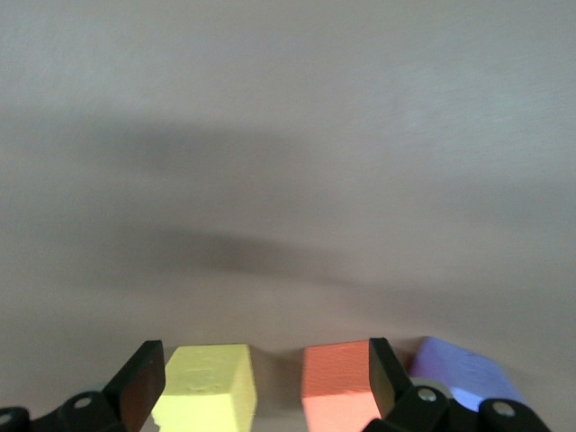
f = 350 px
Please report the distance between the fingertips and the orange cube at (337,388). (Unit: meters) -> 0.110 meters.
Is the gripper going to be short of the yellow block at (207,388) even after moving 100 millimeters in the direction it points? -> No.
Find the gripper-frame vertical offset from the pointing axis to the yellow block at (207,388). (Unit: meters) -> 0.075 meters down.
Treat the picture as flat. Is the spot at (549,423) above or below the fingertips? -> Below.
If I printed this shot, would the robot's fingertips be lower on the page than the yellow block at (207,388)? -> No.
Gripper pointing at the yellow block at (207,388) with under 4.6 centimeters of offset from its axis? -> No.
